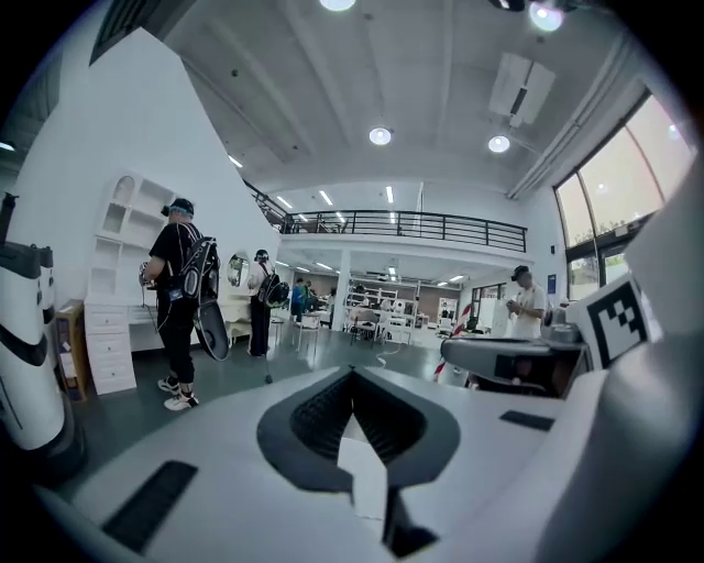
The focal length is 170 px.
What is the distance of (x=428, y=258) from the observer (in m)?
4.779

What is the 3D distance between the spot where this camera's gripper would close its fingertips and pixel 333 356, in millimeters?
3227

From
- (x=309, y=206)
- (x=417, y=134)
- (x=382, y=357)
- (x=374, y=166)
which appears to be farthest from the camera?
(x=309, y=206)

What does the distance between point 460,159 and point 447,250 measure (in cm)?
344.6

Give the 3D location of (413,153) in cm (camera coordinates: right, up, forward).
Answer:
(214.7, 451.1, 475.5)

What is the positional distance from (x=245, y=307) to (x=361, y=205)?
759.6 centimetres

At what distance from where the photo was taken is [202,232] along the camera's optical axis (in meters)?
1.792

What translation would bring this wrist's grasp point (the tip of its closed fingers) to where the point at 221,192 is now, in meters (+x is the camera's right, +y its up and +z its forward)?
(-1.978, 1.415, 1.858)

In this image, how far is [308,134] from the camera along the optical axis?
4814 mm

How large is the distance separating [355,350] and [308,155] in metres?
7.386

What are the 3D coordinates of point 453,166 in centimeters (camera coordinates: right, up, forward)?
(345.4, 392.2, 442.7)

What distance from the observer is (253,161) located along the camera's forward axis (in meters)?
5.902

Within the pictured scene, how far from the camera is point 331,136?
4.897 meters

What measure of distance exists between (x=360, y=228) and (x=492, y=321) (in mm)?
5925

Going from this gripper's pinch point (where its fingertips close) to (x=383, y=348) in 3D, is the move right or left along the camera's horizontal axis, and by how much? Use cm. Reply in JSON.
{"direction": "right", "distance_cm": 80.7}

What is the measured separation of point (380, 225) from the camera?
17.913ft

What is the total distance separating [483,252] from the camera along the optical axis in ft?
12.780

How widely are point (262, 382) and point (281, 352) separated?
1.077 metres

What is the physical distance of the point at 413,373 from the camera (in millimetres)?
2645

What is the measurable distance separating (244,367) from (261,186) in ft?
26.544

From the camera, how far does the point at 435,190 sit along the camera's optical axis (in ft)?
16.679

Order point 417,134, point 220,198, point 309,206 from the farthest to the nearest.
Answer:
point 309,206, point 417,134, point 220,198

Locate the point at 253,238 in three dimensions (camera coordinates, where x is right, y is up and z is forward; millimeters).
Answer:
(-1851, 840, 2832)

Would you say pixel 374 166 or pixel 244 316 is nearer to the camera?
pixel 244 316

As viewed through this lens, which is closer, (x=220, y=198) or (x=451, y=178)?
(x=220, y=198)

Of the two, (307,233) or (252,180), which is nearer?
(307,233)

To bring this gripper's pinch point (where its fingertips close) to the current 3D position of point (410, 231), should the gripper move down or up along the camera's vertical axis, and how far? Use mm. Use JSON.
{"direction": "up", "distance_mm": 1646}
